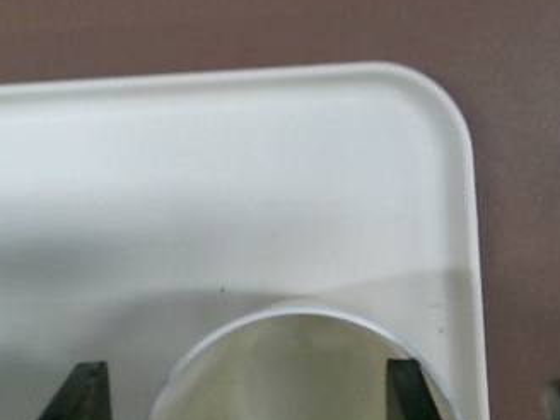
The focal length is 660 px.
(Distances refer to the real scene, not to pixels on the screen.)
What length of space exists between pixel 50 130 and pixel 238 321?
9.7 cm

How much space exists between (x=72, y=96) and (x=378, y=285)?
12.9cm

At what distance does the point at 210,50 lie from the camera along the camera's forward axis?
24.0cm

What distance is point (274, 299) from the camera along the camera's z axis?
0.237 m

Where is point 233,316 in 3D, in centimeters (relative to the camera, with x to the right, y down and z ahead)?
(-1.7, 3.7, 23.8)

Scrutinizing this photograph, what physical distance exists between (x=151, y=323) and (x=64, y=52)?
10.5 centimetres

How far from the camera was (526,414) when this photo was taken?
0.778ft

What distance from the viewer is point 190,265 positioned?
0.782 feet

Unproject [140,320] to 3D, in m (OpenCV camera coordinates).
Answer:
(-0.049, 0.039, 0.240)

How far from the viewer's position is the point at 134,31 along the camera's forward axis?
242mm

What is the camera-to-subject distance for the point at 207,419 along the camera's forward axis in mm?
221

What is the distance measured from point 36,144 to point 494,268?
171 millimetres

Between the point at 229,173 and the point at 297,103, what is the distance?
0.035 meters

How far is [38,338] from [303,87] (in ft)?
0.429

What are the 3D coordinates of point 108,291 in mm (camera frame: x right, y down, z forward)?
(-61, 28, 241)

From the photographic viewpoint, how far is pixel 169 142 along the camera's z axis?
23.8cm

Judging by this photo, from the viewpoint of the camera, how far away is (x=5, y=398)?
0.801 ft

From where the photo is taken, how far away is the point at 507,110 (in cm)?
23.4
